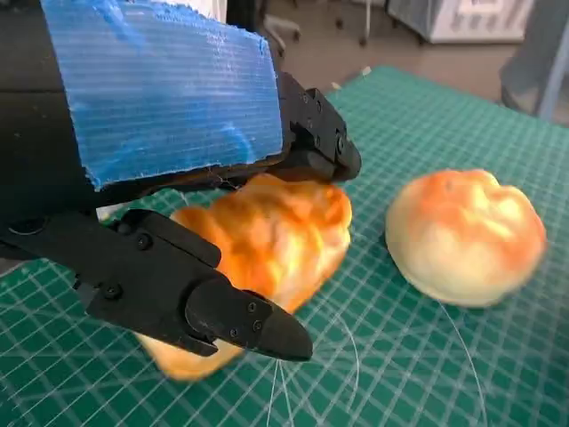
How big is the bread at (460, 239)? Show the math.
Actual span ≈ 6.9 cm
Opposite edges: (430, 295), (495, 179)
Apparent span = sqrt((495 - 430)^2 + (295 - 179)^2) = 133 px
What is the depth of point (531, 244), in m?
0.16
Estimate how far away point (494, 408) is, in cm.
14.2
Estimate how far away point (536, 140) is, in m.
0.31
